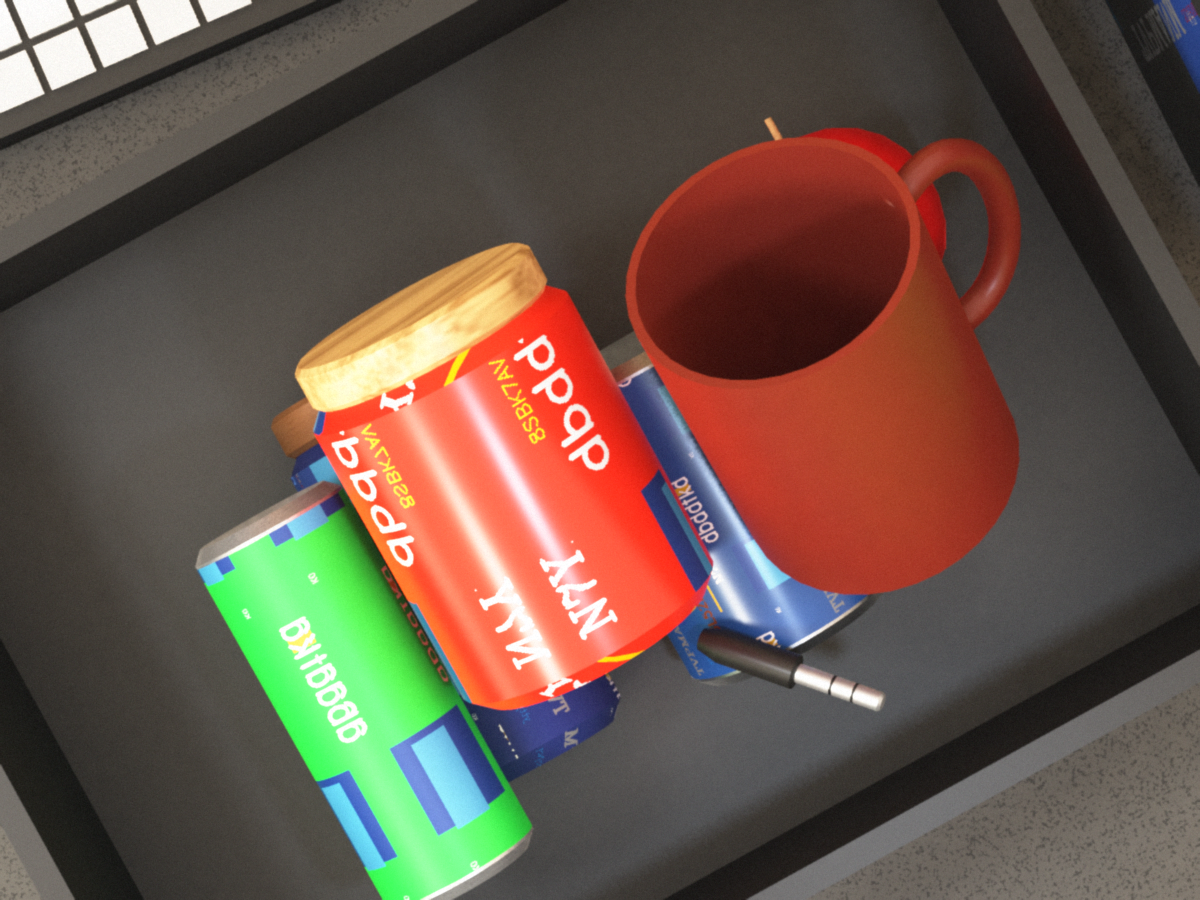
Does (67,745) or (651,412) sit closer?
(651,412)

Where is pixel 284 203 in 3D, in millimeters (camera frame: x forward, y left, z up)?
(1279, 107, 84)

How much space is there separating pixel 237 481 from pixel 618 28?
0.659 feet

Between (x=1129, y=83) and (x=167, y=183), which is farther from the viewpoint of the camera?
(x=1129, y=83)

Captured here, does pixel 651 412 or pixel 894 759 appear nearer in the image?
pixel 651 412

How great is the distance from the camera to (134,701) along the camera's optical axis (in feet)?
4.191

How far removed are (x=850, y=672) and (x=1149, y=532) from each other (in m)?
0.112

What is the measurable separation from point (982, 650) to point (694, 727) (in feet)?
0.331

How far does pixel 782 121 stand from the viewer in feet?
4.196

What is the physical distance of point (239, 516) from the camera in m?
1.278

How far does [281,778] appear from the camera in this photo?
1277 millimetres

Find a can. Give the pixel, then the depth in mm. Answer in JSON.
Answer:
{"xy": [365, 697], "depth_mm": 1177}

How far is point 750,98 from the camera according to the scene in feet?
4.196

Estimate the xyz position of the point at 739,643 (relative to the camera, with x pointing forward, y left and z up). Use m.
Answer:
(1.197, -0.044, -0.061)

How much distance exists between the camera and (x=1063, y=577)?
4.192 ft

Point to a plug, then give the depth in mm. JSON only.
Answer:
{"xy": [781, 666], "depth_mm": 1191}

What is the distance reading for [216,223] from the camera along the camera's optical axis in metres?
1.279

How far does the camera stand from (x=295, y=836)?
1277 millimetres

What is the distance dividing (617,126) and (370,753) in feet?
0.790
